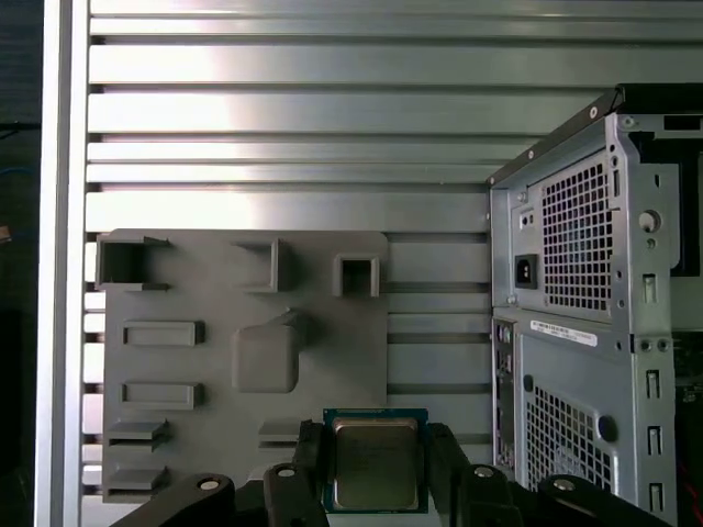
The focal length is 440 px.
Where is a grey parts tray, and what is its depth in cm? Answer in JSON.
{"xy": [243, 332], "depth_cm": 19.8}
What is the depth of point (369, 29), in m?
0.35
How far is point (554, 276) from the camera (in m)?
0.26
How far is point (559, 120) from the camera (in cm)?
34.8
